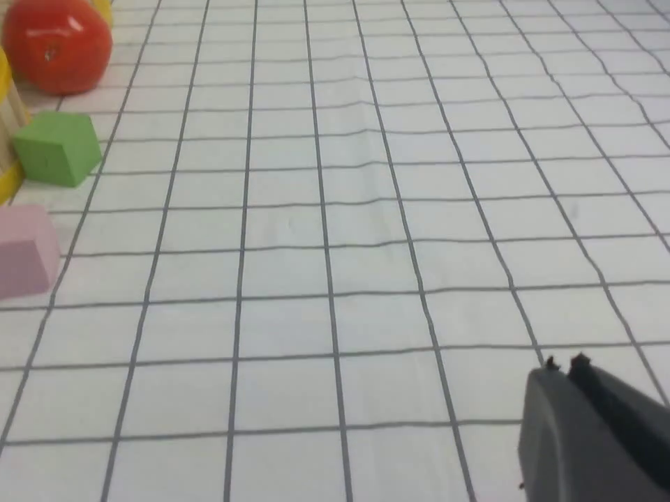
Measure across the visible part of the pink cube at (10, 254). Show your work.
Actual size ≈ 4.7 cm
Endpoints: (3, 207), (16, 296)
Size in pixels = √((16 − 3)² + (296 − 207)²) = 90 px
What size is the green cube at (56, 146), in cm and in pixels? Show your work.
Actual size ≈ 4.6 cm
Endpoints: (52, 184), (61, 112)
Size in pixels = √((61 − 52)² + (184 − 112)²) = 73 px
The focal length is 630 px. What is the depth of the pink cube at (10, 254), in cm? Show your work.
Distance = focal length × actual size / size in pixels = 630 × 4.7 / 90 = 32.9 cm
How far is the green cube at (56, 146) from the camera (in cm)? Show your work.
Distance = focal length × actual size / size in pixels = 630 × 4.6 / 73 = 39.7 cm
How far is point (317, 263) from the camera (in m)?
0.35
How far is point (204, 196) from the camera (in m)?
0.40
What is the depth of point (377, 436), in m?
0.27
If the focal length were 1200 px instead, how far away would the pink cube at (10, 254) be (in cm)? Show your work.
Distance = focal length × actual size / size in pixels = 1200 × 4.7 / 90 = 62.7 cm
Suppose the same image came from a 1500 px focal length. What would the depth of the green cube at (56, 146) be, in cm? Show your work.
Distance = focal length × actual size / size in pixels = 1500 × 4.6 / 73 = 94.5 cm
